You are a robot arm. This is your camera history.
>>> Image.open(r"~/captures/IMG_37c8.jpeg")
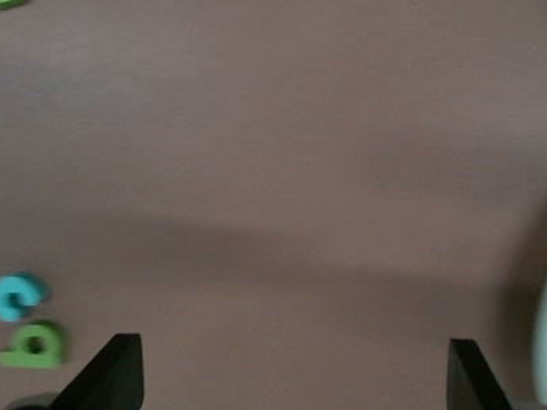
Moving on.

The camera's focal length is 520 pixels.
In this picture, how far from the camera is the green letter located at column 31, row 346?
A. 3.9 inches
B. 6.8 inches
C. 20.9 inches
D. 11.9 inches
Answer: D.
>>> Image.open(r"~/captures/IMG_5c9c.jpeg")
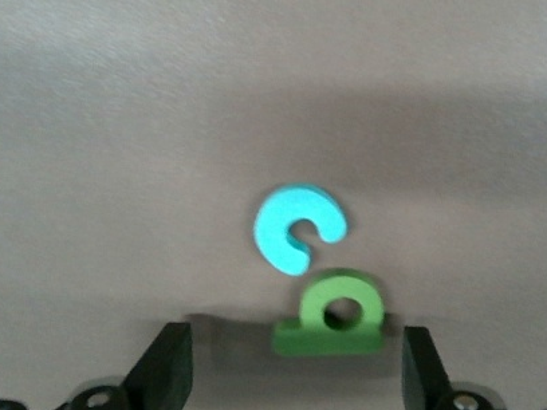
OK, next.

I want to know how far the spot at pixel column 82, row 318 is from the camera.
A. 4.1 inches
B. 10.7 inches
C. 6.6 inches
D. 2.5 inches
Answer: C.
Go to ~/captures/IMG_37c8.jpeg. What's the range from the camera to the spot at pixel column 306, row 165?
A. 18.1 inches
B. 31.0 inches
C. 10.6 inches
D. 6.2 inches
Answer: C.
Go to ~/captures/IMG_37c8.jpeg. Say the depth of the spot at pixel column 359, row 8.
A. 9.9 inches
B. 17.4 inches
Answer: A.
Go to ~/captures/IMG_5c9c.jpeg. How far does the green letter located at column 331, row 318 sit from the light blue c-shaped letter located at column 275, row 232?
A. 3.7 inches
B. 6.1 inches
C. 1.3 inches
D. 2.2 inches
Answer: C.
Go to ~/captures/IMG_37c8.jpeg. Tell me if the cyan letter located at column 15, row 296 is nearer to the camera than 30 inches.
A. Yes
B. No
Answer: A.
